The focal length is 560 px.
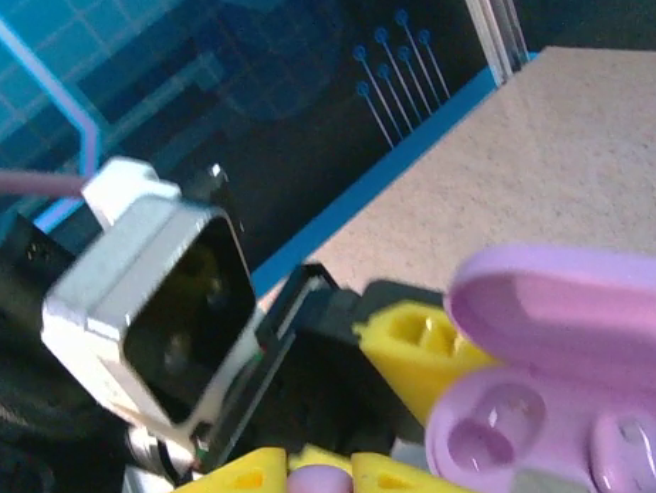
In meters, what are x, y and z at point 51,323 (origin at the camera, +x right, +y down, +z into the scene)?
(-0.058, 0.016, 0.115)

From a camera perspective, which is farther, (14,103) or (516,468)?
(14,103)

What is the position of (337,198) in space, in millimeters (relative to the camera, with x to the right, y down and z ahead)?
(12, -64, 758)

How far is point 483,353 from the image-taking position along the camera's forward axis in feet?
0.481

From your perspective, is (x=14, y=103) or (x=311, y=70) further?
(x=311, y=70)

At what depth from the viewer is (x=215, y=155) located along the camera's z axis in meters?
0.656

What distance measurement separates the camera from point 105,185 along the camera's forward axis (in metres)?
0.155

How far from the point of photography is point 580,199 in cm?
52.3

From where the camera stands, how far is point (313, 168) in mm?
726

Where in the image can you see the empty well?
(480, 441)

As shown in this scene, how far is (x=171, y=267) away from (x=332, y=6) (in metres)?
0.622

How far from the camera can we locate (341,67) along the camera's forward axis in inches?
27.56

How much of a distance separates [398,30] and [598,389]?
26.52 inches

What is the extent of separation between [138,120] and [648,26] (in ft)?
1.841

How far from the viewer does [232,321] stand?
14.5 centimetres

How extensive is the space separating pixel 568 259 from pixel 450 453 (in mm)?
52

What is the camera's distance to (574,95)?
642mm

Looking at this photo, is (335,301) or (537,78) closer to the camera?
(335,301)
